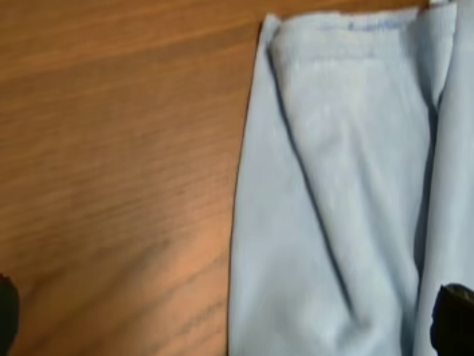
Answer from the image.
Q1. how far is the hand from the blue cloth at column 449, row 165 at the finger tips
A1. 16.4cm.

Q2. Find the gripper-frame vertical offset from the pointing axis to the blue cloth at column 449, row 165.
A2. Down 3.1cm.

